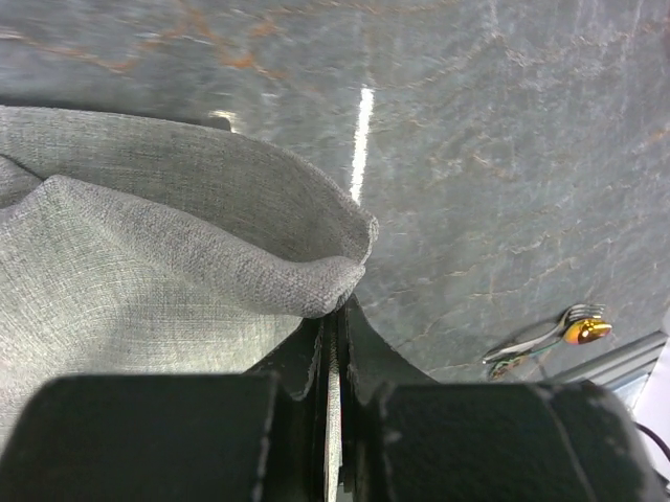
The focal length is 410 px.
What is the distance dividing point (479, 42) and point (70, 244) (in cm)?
23.6

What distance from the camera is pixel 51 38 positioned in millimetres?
145

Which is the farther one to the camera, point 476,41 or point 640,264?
point 640,264

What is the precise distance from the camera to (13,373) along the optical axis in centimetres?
17.6

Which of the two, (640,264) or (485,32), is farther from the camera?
(640,264)

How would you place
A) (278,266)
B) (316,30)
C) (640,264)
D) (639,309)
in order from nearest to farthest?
1. (278,266)
2. (316,30)
3. (640,264)
4. (639,309)

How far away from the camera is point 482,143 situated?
0.270 metres

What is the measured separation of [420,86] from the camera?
0.749ft

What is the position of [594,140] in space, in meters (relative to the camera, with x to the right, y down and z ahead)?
(0.207, -0.092, 0.331)

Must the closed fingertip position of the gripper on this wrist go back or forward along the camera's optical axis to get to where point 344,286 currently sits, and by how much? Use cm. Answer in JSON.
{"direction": "back", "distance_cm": 2.0}

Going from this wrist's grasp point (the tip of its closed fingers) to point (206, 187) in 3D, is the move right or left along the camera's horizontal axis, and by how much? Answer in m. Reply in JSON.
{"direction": "left", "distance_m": 0.058}

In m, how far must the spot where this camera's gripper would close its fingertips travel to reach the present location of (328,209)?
0.036

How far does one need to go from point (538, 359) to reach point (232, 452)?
474 mm

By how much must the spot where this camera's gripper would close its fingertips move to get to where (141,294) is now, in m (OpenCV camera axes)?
(-0.087, 0.000, 0.032)

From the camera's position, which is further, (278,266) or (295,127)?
(295,127)

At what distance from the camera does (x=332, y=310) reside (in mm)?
124

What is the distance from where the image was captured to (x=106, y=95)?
0.159 m

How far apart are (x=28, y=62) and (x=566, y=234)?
39.0 cm

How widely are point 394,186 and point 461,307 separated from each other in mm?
135

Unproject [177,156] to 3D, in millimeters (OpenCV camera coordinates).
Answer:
(-70, -41, 175)

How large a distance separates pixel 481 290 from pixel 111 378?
330 mm

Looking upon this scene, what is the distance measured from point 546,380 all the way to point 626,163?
251mm

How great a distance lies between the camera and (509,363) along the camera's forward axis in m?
0.406

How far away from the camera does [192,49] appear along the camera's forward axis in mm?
168

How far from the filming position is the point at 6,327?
16.6cm

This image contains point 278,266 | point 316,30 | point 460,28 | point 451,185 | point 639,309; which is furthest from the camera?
point 639,309

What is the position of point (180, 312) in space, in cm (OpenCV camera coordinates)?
(-7.3, 2.7, 18.8)
